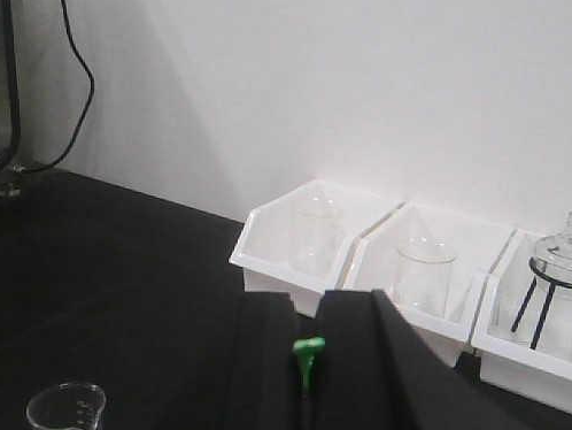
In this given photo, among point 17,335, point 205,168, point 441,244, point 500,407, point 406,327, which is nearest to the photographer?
point 406,327

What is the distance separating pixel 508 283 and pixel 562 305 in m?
0.070

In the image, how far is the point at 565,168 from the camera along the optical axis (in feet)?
2.387

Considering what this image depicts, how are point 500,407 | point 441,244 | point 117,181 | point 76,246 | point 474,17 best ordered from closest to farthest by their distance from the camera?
point 500,407
point 474,17
point 441,244
point 76,246
point 117,181

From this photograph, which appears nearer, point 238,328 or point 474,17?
point 238,328

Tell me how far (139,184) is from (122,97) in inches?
6.76

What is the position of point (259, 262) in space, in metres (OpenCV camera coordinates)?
(-0.035, 0.062, 0.741)

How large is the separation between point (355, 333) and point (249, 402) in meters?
0.021

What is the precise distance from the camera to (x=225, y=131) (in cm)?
98.9

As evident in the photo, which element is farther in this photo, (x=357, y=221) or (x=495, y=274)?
(x=357, y=221)

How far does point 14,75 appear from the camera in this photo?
38.95 inches

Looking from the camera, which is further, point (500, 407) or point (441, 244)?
point (441, 244)

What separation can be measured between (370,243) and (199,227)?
0.387 m

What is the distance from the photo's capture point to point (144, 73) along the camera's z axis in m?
1.043

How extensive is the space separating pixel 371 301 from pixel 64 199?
3.469 feet

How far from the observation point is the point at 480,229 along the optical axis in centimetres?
79.5

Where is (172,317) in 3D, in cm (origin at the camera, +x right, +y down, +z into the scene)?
(-14.1, 12.8, 72.5)

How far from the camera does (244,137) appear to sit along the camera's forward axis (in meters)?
0.973

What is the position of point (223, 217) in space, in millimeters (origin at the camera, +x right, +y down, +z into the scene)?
(-114, 5, 1041)

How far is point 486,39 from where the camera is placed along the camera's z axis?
28.77 inches

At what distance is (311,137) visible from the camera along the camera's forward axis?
35.62 inches

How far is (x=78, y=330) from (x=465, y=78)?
1.928ft

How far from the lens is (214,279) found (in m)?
0.821
